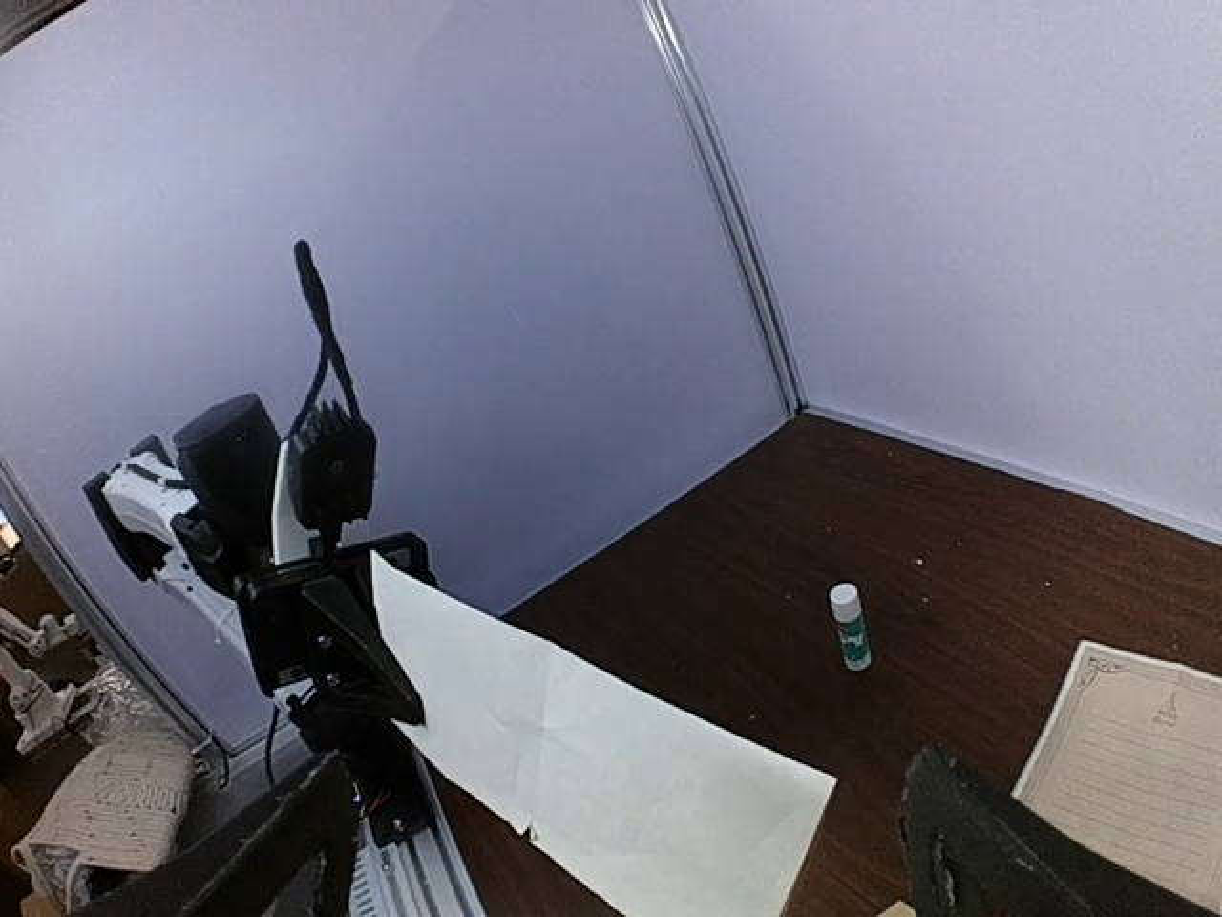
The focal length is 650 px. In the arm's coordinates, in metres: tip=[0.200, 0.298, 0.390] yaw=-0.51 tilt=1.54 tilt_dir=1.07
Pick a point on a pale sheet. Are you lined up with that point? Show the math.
Pale sheet: pixel (680, 820)
Where the gripper would land, going straight down: below the image
Gap right in the image ≈ -0.013 m
Gap up in the image ≈ 0.043 m
Image right, in the arm's axes = (cos(yaw), sin(yaw)) = (cos(-0.51), sin(-0.51)) = (0.873, -0.488)
Image up, in the arm's axes = (-sin(yaw), cos(yaw)) = (0.488, 0.873)
Move = gap right × image right + gap up × image up = -0.013 × (0.873, -0.488) + 0.043 × (0.488, 0.873) = (0.010, 0.044) m
Target = tip + move = (0.200, 0.298) + (0.010, 0.044) = (0.210, 0.342) m
Distance to move = √(0.010² + 0.044²) = 0.045 m
Lined up (within 0.02 m)? 0.045 ≥ 0.02, so no
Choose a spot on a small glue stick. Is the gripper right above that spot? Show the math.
Small glue stick: pixel (846, 602)
Where the gripper would land, going straight down: below the image
Gap right in the image ≈ 0.086 m
Gap up in the image ≈ 0.334 m
Image right, in the arm's axes = (cos(yaw), sin(yaw)) = (cos(-0.51), sin(-0.51)) = (0.873, -0.488)
Image up, in the arm's axes = (-sin(yaw), cos(yaw)) = (0.488, 0.873)
Move = gap right × image right + gap up × image up = 0.086 × (0.873, -0.488) + 0.334 × (0.488, 0.873) = (0.238, 0.250) m
Target = tip + move = (0.200, 0.298) + (0.238, 0.250) = (0.438, 0.548) m
Distance to move = √(0.238² + 0.250²) = 0.345 m
Lined up (within 0.02 m)? 0.345 ≥ 0.02, so no
